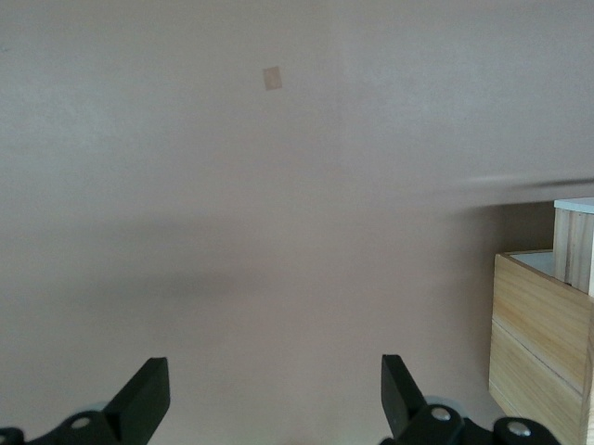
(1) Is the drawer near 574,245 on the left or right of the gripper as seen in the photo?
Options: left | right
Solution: right
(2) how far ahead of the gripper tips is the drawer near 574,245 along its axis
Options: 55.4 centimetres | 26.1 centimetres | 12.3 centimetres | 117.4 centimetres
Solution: 26.1 centimetres
